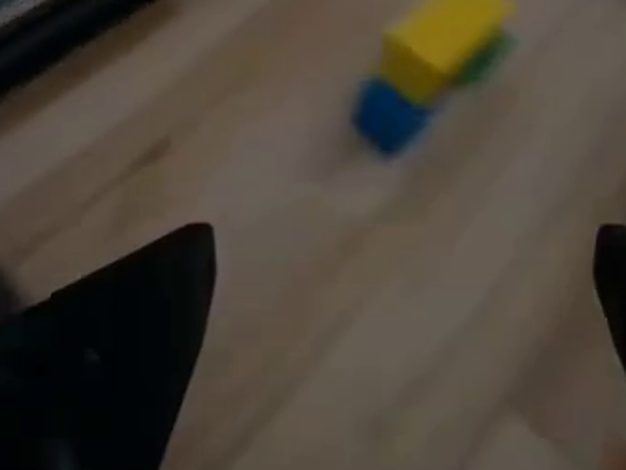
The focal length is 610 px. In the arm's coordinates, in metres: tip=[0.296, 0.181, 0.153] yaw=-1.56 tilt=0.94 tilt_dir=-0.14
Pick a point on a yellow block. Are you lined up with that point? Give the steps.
Yellow block: at (446, 31)
Going straight down, the gripper lands at: (305, 409)
Error right in the image: about 0.046 m
Error up in the image: about 0.143 m
Image right, in the arm's axes = (cos(yaw), sin(yaw)) = (cos(-1.56), sin(-1.56)) = (0.011, -1.000)
Image up, in the arm's axes = (-sin(yaw), cos(yaw)) = (1.000, 0.011)
Move = error right * image right + error up * image up = 0.046 * (0.011, -1.000) + 0.143 * (1.000, 0.011) = (0.144, -0.044) m
Target = tip + move = (0.296, 0.181) + (0.144, -0.044) = (0.440, 0.137) m
Length of the move = sqrt(0.144^2 + (-0.044)^2) = 0.151 m
Lined up (within 0.02 m)? 0.151 >= 0.02, so no
